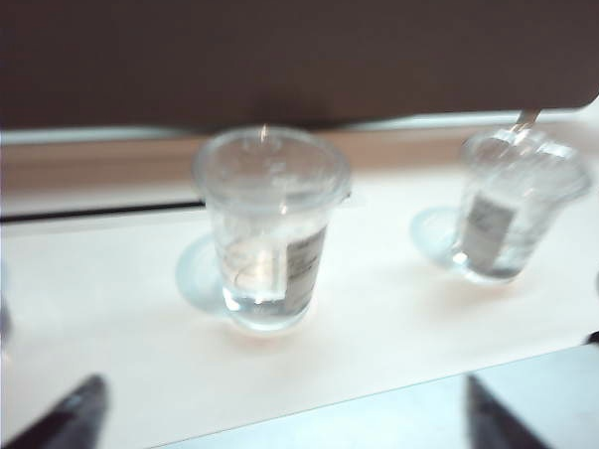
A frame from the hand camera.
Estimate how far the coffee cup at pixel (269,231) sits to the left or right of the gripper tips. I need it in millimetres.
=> Left by 24 millimetres
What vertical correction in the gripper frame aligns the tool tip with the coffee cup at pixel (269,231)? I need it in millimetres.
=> Down by 53 millimetres
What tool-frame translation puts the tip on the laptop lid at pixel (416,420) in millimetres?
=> Right by 60 millimetres, down by 149 millimetres and forward by 103 millimetres
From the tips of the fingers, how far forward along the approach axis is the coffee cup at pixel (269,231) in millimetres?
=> 150 millimetres
